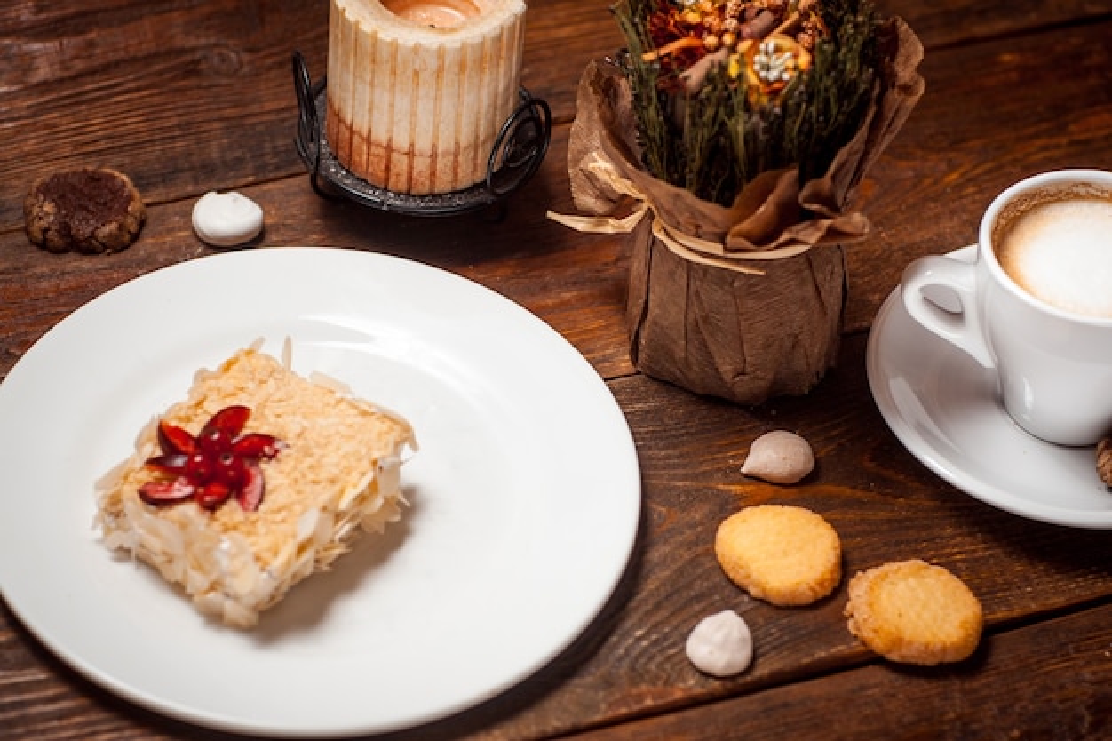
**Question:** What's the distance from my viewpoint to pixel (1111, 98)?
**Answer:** It's roughly 111.9 centimeters from the lens.

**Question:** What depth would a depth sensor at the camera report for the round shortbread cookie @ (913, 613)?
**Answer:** About 87.9 centimeters.

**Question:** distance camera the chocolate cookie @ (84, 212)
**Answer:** It's roughly 100.6 centimeters from the lens.

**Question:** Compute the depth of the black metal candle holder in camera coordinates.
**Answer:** Close to 101.0 centimeters.

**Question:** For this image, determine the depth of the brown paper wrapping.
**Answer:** 89.2 centimeters or so.

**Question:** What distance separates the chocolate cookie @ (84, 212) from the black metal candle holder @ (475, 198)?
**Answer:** roughly 17.2 centimeters

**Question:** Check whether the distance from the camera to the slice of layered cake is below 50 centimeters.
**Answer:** no

